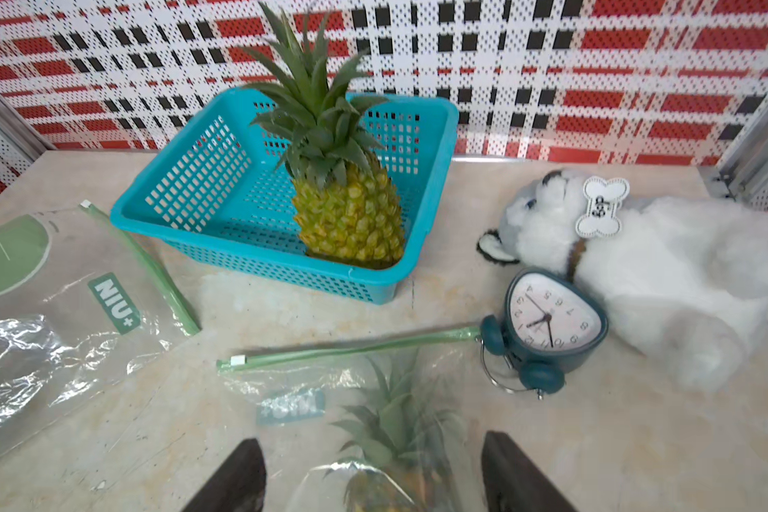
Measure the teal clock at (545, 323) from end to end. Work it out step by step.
Physical span ≈ 9.1 cm
Opposite edges: (509, 366), (576, 288)
Span in pixels = √((576 − 509)² + (366 − 288)²) = 103 px
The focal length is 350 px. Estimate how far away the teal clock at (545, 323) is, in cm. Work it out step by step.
Depth = focal length × physical span ÷ span in pixels = 350 × 9.1 ÷ 103 = 30.9 cm
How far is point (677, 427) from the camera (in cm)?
29.8
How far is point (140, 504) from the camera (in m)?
0.32
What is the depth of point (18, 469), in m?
0.35
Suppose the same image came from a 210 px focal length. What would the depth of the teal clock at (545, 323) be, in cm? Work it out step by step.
Depth = focal length × physical span ÷ span in pixels = 210 × 9.1 ÷ 103 = 18.6 cm
